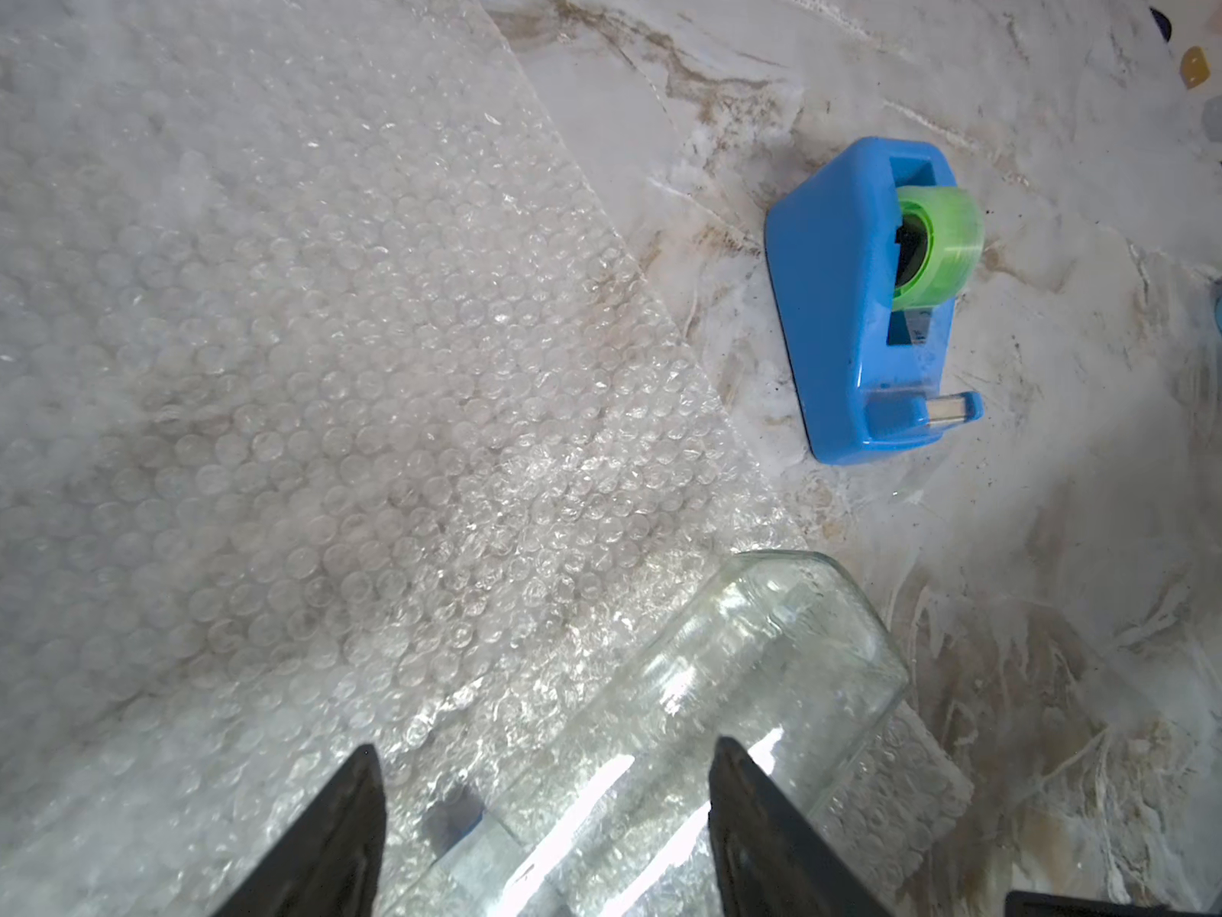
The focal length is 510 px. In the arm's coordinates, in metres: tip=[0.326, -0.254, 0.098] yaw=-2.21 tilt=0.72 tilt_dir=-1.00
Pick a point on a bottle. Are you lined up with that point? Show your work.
Bottle: pixel (630, 819)
Going straight down, the gripper lands at: (469, 682)
Gap right in the picture ≈ 0.060 m
Gap up in the picture ≈ -0.047 m
Picture right, in the arm's axes = (cos(yaw), sin(yaw)) = (cos(-2.21), sin(-2.21)) = (-0.597, -0.803)
Picture up, in the arm's axes = (-sin(yaw), cos(yaw)) = (0.803, -0.597)
Move = gap right · picture right + gap up · picture up = 0.060 · (-0.597, -0.803) + (-0.047) · (0.803, -0.597) = (-0.074, -0.020) m
Goal = tip + move = (0.326, -0.254) + (-0.074, -0.020) = (0.252, -0.274) m
Distance to move = √((-0.074)² + (-0.020)²) = 0.077 m
Lined up (within 0.02 m)? 0.077 ≥ 0.02, so no
